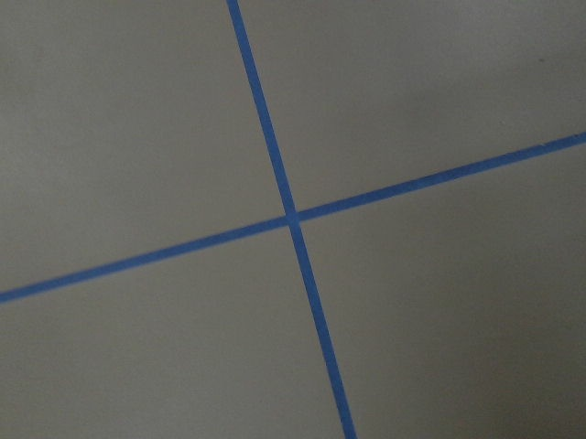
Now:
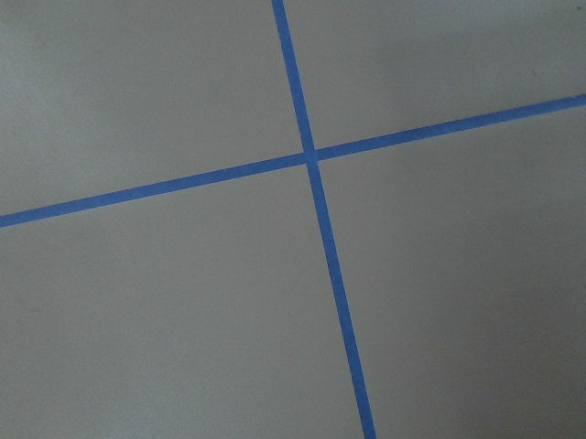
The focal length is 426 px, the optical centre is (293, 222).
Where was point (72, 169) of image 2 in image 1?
[69, 244]
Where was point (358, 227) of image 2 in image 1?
[342, 284]
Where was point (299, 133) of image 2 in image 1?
[280, 197]
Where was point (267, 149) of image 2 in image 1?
[251, 214]
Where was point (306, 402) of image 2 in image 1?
out of view
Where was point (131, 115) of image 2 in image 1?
[121, 190]
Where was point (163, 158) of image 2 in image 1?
[153, 229]
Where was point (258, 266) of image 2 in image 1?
[248, 327]
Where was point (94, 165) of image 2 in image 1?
[90, 240]
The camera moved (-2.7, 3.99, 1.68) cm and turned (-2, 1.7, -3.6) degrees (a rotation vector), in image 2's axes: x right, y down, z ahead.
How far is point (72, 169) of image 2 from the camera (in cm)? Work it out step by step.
Match in image 1: (69, 244)
Lens distortion: small
Corrected for the turn = (69, 244) rotated by (2, -1.7, 3.6) degrees = (52, 215)
Parallax in y = 215 - 169 = 46 px
Pixels from centre = 215 - 222 = -7 px
Depth = (focal length * move down - pixels from centre * move ahead) / parallax = (426 * 3.99 - (-7) * 1.68) / 46 = (1699.74 - (-11.76)) / 46 = 1711.5 / 46 = 37.2 cm
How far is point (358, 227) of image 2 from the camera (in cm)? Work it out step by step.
Match in image 1: (342, 284)
Lens distortion: small
Corrected for the turn = (342, 284) rotated by (2, -1.7, 3.6) degrees = (326, 271)
Parallax in y = 271 - 227 = 44 px
Pixels from centre = 271 - 222 = 49 px
Depth = (focal length * move down - pixels from centre * move ahead) / parallax = (426 * 3.99 - 49 * 1.68) / 44 = (1699.74 - 82.32) / 44 = 1617.42 / 44 = 36.8 cm
